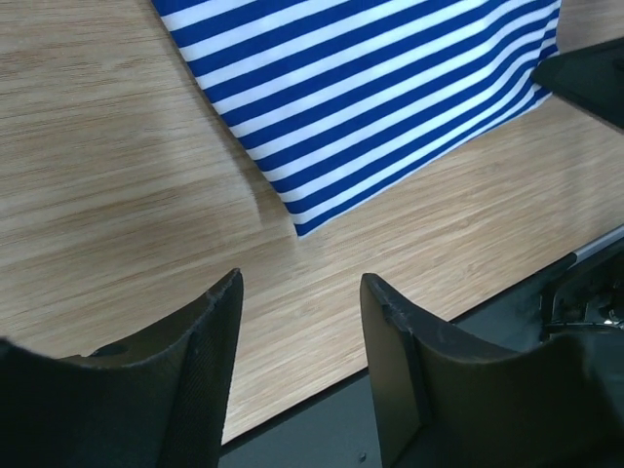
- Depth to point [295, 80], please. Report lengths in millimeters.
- 146 millimeters
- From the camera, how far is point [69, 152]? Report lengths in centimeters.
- 12.3 centimeters
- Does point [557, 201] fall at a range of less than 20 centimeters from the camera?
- no
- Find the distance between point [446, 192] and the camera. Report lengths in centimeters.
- 21.3 centimeters
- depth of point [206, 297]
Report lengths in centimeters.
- 11.5 centimeters
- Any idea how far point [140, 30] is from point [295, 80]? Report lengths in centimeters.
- 5.5 centimeters
